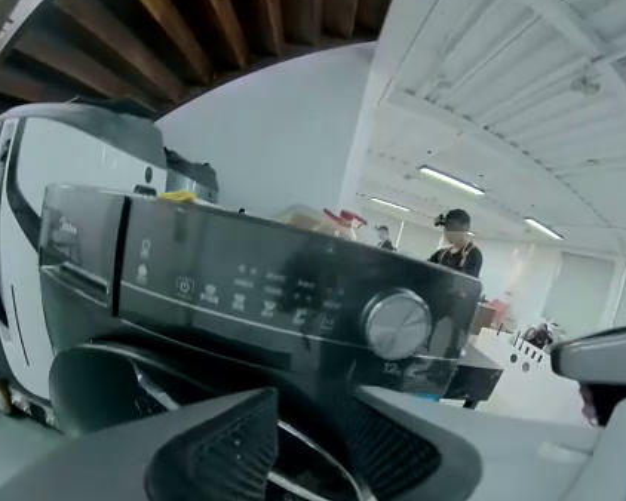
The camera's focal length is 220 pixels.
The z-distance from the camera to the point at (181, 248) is 18.5 centimetres.
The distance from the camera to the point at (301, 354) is 19.0 centimetres.
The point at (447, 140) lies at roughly 246.2 centimetres from the camera.
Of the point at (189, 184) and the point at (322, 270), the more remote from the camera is the point at (189, 184).
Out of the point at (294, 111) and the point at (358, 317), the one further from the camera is the point at (294, 111).
